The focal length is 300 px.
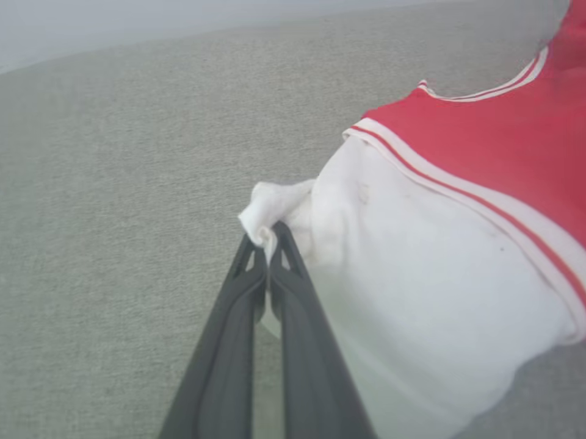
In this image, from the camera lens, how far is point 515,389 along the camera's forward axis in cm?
15.4

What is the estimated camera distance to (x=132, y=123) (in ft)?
0.779

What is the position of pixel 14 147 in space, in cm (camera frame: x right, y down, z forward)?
(-24.1, -6.2, 23.5)

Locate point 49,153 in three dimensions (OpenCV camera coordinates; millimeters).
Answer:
(-201, -54, 228)

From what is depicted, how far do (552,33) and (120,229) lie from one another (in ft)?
1.399

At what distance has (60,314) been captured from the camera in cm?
17.0

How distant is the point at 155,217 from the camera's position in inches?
7.70

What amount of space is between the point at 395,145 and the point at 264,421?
0.178 m

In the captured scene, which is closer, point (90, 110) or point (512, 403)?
point (512, 403)

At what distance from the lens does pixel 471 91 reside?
0.787 feet

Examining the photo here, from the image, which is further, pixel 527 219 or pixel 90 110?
pixel 90 110

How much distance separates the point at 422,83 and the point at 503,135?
77 millimetres

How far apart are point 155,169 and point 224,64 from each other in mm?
130

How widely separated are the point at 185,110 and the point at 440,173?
0.656 ft

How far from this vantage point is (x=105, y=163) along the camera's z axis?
0.219m

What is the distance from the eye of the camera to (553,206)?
17.3 cm

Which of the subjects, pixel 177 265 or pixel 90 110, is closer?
pixel 177 265

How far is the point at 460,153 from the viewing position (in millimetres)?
197

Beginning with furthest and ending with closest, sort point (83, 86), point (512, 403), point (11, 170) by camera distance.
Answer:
point (83, 86), point (11, 170), point (512, 403)

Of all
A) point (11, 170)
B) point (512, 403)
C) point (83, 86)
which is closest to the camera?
point (512, 403)

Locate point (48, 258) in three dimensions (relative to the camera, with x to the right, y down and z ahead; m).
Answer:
(-0.162, 0.026, 0.186)

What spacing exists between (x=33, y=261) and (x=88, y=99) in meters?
0.158

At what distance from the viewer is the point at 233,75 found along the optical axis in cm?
26.3
